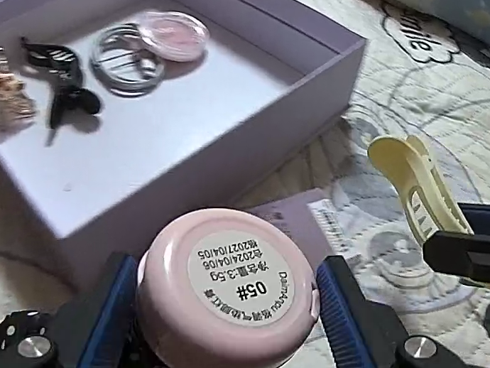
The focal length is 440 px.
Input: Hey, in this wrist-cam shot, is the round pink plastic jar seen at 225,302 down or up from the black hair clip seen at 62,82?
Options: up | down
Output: down
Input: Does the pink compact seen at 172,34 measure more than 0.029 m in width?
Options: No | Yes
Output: Yes
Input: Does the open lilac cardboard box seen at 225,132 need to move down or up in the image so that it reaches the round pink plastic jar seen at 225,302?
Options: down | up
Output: down
